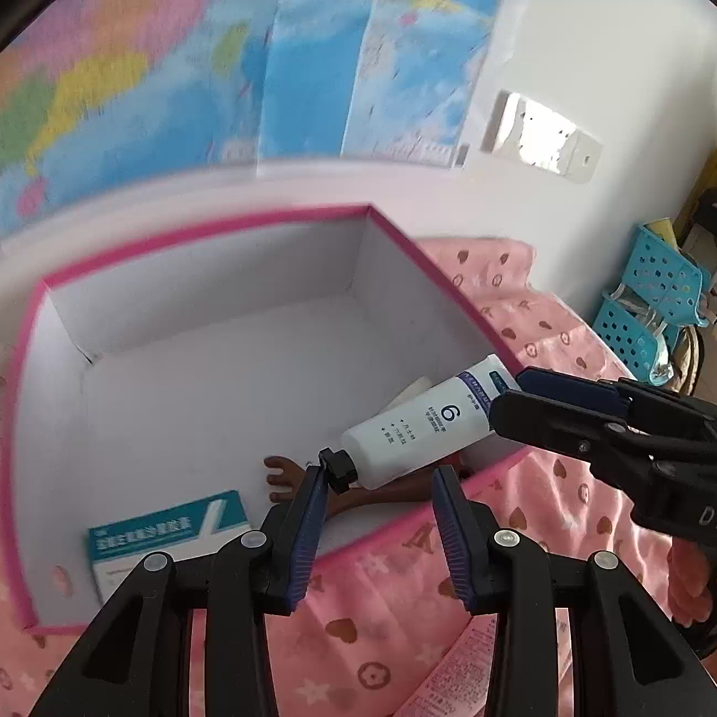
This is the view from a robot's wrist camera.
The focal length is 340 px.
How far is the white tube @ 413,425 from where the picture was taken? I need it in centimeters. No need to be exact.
I'd say 13 centimeters.

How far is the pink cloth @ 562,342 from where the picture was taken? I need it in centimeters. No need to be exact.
I'd say 39 centimeters.

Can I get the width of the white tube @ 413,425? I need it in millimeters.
Probably around 28 millimeters.

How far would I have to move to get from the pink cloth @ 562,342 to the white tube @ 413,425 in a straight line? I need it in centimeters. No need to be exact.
About 35 centimeters apart.

